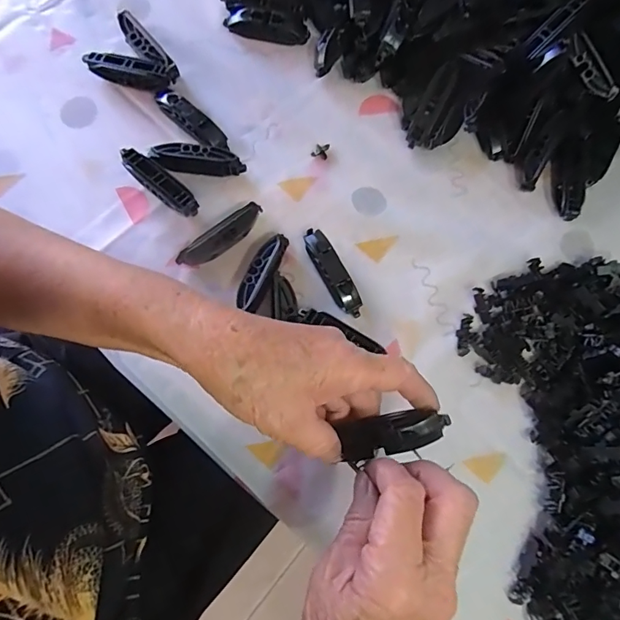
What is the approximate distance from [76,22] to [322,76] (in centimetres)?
23.9

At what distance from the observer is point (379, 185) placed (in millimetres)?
402

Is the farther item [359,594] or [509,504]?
[509,504]

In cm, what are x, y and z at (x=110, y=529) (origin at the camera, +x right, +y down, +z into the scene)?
(-14.8, 16.3, 32.9)

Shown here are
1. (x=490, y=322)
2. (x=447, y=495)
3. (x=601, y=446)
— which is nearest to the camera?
(x=447, y=495)

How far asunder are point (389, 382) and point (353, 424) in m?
0.045

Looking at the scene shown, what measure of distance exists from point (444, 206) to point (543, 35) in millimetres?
160

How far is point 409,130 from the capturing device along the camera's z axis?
1.353 feet

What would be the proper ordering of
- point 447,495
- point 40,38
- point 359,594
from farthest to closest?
point 40,38 > point 447,495 > point 359,594

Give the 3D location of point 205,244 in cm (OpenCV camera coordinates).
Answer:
(-8.6, -5.3, 36.7)

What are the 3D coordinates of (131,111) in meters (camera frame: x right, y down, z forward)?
(-0.163, -0.181, 0.413)

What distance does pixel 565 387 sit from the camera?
1.144 feet

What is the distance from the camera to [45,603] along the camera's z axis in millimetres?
262

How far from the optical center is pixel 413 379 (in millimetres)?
258

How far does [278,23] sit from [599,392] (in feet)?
1.399

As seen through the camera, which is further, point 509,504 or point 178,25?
point 178,25

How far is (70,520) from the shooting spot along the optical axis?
0.301 metres

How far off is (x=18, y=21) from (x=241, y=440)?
0.431m

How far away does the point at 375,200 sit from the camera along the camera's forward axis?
399mm

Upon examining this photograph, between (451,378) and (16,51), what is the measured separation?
483 mm

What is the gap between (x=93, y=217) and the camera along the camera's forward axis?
378mm

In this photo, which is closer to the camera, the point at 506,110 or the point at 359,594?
the point at 359,594

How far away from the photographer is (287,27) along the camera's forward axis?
428mm
